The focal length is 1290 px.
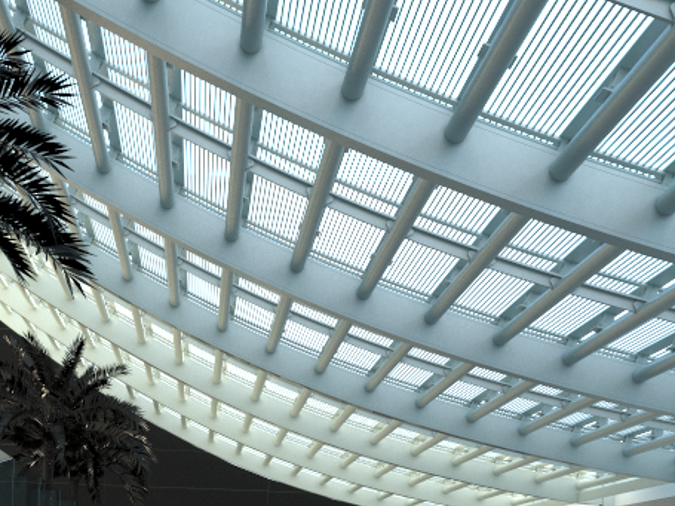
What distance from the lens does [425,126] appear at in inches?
466

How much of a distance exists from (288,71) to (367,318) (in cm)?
631

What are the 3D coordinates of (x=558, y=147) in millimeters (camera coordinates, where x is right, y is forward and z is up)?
(1883, 11988, 846)

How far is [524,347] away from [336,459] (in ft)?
59.8

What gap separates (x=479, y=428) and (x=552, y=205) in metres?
12.3

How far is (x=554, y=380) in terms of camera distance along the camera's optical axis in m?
17.7

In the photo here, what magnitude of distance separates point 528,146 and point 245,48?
2.56 m

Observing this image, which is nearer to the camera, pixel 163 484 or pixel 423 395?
pixel 423 395

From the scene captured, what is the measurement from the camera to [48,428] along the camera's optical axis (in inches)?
1155

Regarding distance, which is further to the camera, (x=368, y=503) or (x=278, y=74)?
(x=368, y=503)

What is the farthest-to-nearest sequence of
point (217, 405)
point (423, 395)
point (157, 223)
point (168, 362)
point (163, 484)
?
point (163, 484), point (217, 405), point (168, 362), point (423, 395), point (157, 223)

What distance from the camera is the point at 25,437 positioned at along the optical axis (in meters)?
30.3

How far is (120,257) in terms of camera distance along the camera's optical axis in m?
22.0

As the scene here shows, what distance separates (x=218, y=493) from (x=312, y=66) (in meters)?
31.0

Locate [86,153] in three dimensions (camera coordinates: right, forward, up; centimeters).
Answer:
(-333, 1779, 130)

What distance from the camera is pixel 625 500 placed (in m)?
28.9

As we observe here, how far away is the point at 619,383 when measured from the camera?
17.8 metres

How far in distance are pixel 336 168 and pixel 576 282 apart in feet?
9.37

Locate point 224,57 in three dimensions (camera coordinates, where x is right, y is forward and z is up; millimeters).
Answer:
(-985, 11809, 1624)

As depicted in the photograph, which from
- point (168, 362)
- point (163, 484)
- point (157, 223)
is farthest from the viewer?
point (163, 484)

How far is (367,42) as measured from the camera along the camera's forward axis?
10692mm

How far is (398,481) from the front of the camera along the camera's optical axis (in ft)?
116

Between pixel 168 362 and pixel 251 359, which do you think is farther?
pixel 168 362
